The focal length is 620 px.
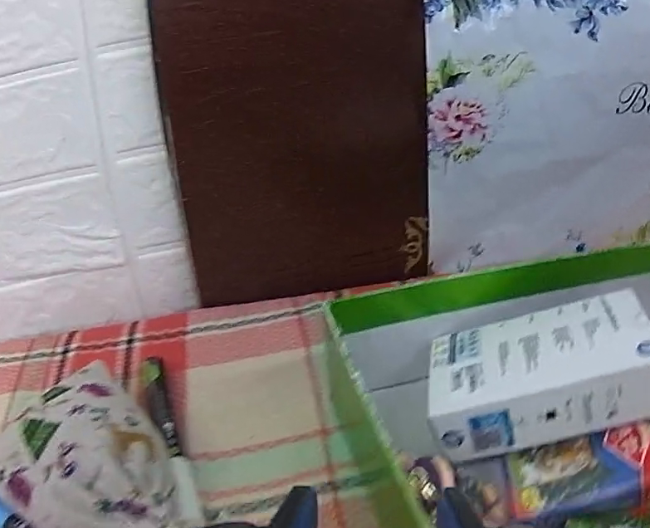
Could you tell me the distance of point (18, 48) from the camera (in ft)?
1.14

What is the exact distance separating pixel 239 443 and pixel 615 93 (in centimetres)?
35.6

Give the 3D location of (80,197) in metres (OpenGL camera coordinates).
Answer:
(-0.168, 0.050, -0.404)

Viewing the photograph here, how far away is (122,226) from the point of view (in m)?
0.42

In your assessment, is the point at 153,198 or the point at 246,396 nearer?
the point at 246,396

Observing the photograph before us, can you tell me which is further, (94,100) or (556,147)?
(556,147)

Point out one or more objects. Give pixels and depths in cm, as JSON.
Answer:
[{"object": "green box", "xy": [366, 404], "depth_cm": 24.4}, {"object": "white carton", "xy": [549, 371], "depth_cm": 26.1}, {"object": "black marker", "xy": [163, 404], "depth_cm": 33.5}, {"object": "floral pouch", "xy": [84, 454], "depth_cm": 24.7}]

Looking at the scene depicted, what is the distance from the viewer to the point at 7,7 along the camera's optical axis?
0.33 meters

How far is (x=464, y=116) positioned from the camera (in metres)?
0.40

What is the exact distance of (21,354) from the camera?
0.40 m

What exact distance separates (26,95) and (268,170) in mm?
171

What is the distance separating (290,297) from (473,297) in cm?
15.7

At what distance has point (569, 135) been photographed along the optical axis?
424 millimetres

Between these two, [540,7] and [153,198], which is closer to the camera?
[540,7]

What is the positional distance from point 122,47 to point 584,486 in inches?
14.13

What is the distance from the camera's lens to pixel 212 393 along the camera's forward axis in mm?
359

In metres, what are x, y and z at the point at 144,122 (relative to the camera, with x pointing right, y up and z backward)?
(-0.118, 0.095, -0.390)

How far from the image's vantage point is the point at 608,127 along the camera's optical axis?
0.43 m
